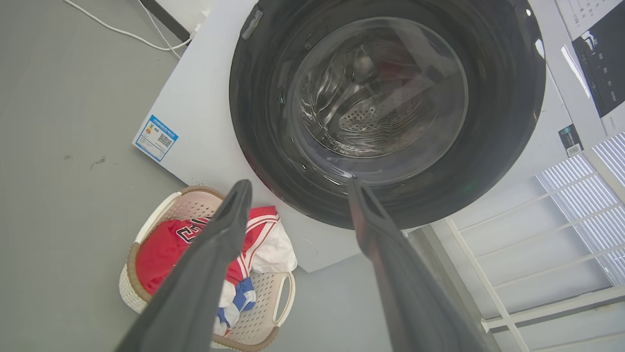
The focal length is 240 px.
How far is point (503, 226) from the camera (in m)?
1.645
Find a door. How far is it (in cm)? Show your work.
Pixel: (503, 122)
Edge pixels: (231, 114), (538, 114)
Size in the image = 538 - 231 = 307 px
Real size ~ 48.5 cm
Depth = focal length * real size / size in the image = 240 * 48.5 / 307 = 37.9 cm
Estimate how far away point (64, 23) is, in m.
0.633
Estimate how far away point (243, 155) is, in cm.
52.5
